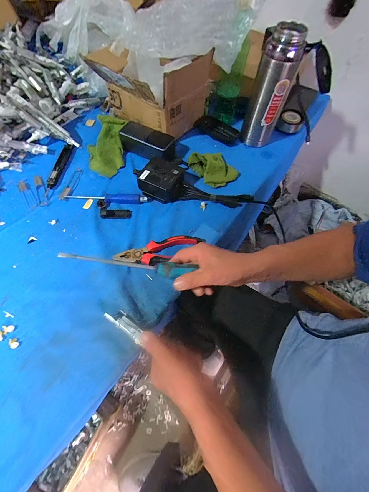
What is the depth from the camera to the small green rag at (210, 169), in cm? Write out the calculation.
Opposite edges: (193, 152), (226, 185)
Actual size across the line of sight ~ 11.1 cm
Size in pixels = sqrt((226 - 193)**2 + (185 - 152)**2) = 47 px
Focal length ~ 210 px
Depth = focal length * actual size / size in pixels = 210 * 11.1 / 47 = 49.6 cm
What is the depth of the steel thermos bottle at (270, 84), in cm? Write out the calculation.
Opposite edges: (291, 20), (258, 147)
Actual size across the line of sight ~ 29.2 cm
Size in pixels = sqrt((291 - 258)**2 + (147 - 20)**2) = 131 px
Depth = focal length * actual size / size in pixels = 210 * 29.2 / 131 = 46.8 cm
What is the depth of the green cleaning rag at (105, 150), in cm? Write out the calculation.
Opposite edges: (108, 115), (105, 177)
Actual size across the line of sight ~ 15.3 cm
Size in pixels = sqrt((108 - 105)**2 + (177 - 115)**2) = 62 px
Depth = focal length * actual size / size in pixels = 210 * 15.3 / 62 = 51.8 cm
